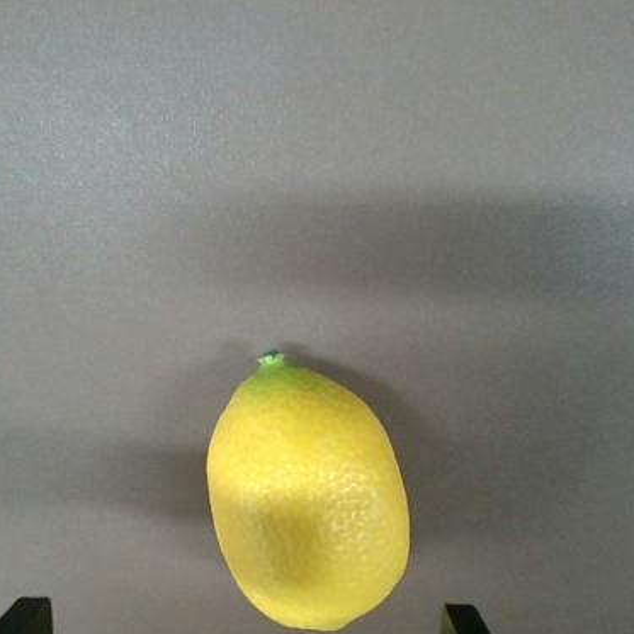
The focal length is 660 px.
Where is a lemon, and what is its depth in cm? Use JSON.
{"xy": [308, 497], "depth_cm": 19.2}
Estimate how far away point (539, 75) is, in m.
0.211
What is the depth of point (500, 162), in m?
0.219
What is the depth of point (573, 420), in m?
0.244
